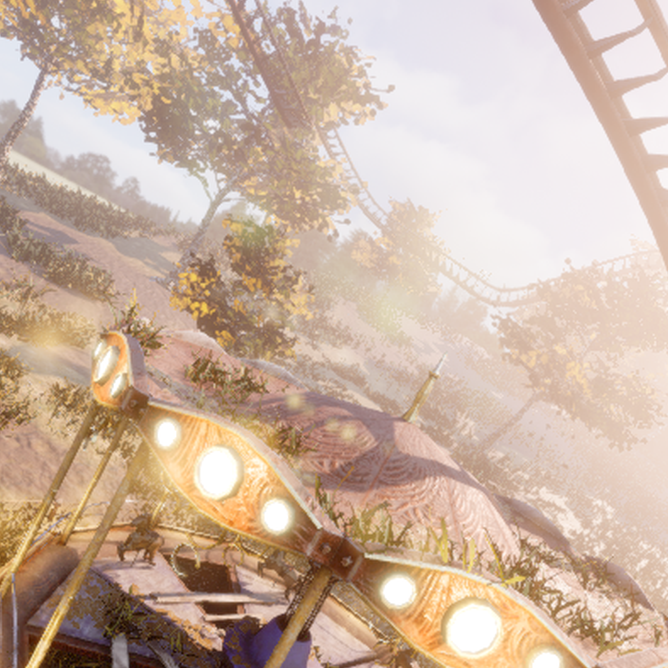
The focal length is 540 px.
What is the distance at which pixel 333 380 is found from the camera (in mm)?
37178

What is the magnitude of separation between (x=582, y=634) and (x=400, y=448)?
2.49 metres

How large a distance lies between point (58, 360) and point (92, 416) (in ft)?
43.1

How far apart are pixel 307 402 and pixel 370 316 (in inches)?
2002

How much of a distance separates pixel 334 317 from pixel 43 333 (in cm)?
3147

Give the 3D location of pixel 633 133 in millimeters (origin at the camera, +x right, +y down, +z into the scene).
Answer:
(6119, -4041, 11800)

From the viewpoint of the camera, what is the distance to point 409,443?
652 cm

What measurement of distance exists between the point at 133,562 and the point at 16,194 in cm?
3770

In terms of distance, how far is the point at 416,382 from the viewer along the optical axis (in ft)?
146

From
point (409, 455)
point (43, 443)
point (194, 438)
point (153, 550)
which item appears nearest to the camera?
point (194, 438)

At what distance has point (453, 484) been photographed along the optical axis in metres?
6.11

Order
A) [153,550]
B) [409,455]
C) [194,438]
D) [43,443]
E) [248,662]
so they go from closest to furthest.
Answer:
1. [194,438]
2. [409,455]
3. [248,662]
4. [153,550]
5. [43,443]

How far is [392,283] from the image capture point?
187 feet

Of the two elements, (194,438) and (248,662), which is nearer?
(194,438)

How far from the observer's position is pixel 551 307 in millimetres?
36264

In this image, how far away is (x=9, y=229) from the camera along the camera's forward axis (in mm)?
29081

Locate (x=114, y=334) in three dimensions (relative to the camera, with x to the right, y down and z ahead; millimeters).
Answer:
(-2261, 35, 5509)

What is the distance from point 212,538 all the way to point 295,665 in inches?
167

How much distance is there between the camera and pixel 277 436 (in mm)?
5695

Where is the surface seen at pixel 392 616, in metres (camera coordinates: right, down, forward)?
(0.38, 1.88, 3.45)

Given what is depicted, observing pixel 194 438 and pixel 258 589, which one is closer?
pixel 194 438

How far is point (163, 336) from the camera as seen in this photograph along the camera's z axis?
8.17m

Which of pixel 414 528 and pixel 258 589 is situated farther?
pixel 258 589
